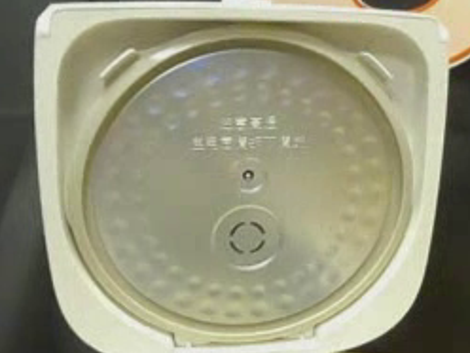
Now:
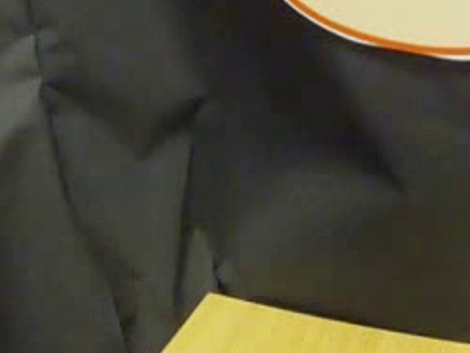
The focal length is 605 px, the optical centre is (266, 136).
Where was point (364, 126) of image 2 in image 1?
hidden
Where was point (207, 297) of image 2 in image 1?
hidden
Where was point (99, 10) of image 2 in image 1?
hidden
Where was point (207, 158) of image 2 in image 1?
hidden
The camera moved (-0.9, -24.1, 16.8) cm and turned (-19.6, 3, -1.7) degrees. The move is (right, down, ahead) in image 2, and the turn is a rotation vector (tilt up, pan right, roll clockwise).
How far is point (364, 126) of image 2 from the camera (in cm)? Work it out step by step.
In image 1: hidden, so can't triangulate
Estimated depth: about 48.4 cm
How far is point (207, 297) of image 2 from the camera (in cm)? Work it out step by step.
In image 1: hidden, so can't triangulate
Estimated depth: about 68.6 cm
